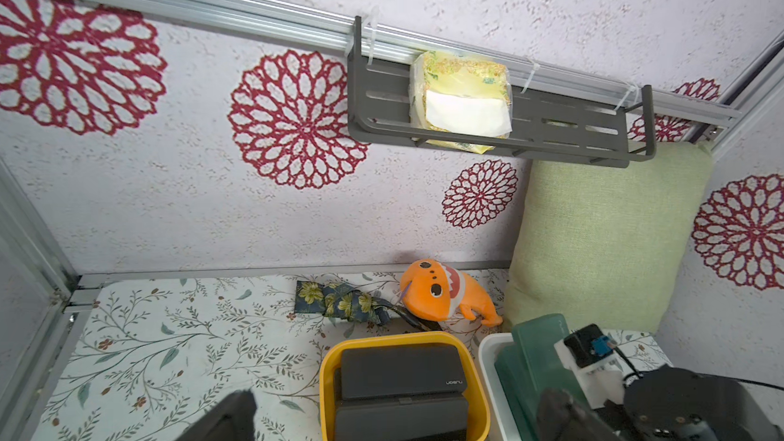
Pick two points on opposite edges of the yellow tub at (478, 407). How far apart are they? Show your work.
Actual span ~ 24.2 cm
Edge pixels: (320, 416), (478, 378)
Span in pixels = sqrt((478 - 320)**2 + (416 - 378)**2) = 163 px
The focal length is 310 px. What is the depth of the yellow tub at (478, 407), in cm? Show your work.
Depth = focal length * actual span / span in pixels = 310 * 24.2 / 163 = 46.0 cm
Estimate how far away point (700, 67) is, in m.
0.562
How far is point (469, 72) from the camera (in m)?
0.393
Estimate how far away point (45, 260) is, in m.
0.473
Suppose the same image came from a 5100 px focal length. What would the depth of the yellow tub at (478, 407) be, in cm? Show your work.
Depth = focal length * actual span / span in pixels = 5100 * 24.2 / 163 = 757.2 cm
